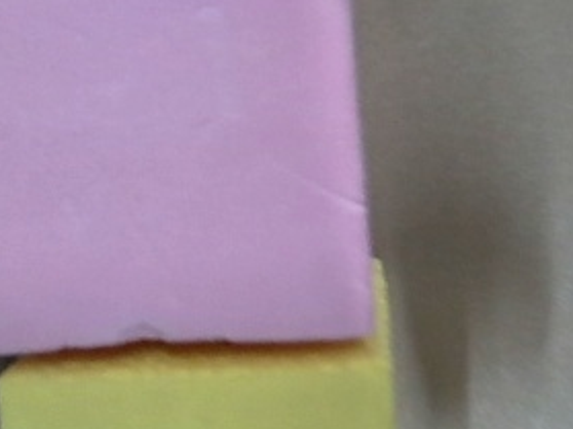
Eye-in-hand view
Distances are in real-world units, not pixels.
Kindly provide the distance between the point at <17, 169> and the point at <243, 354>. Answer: 40 millimeters.
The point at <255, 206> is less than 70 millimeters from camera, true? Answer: No.
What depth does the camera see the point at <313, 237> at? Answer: 107 millimeters.
